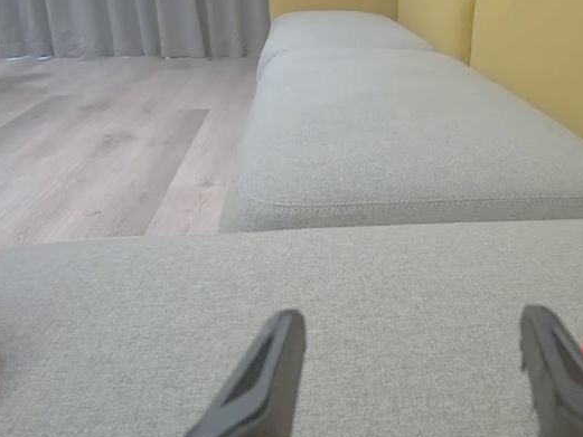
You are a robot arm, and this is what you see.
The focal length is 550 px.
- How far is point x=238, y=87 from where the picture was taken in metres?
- 2.97 m
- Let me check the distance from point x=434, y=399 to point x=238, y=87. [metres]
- 2.82 m
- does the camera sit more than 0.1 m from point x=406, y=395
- yes
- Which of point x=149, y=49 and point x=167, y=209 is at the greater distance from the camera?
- point x=149, y=49
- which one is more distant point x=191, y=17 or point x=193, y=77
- point x=191, y=17
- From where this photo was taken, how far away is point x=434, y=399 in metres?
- 0.27 m
